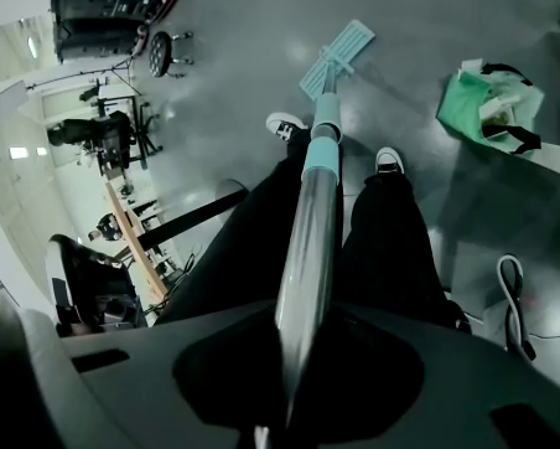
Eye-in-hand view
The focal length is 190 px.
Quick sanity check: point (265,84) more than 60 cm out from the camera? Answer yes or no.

Yes.

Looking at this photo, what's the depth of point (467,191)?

47.3 cm.

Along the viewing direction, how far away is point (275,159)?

98.7 cm.

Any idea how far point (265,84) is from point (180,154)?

128.8 cm.

